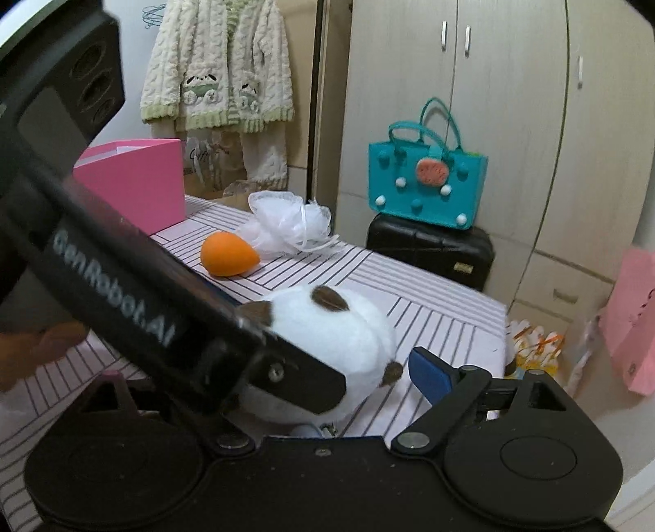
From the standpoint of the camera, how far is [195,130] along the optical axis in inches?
33.45

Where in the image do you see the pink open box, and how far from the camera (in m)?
(135, 183), 0.285 m

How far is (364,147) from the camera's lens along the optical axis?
92.9 cm

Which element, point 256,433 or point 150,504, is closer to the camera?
point 150,504

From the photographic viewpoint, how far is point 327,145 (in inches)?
45.92

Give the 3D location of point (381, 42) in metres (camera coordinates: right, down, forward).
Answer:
(0.183, -0.763, 0.725)

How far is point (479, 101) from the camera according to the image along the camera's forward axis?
678 millimetres

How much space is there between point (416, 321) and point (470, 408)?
16.8cm

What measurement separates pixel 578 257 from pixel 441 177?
0.54 meters

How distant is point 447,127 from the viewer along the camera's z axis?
76.7 cm

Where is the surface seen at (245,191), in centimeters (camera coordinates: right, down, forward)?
(-31.2, -37.2, 115.3)

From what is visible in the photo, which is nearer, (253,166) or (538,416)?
(538,416)

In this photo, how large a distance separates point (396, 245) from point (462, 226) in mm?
185

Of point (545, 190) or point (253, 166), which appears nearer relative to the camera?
point (545, 190)

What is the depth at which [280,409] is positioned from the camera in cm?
12.5

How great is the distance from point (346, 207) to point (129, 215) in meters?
0.85

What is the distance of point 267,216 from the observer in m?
0.27

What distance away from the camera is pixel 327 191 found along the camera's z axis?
50.56 inches
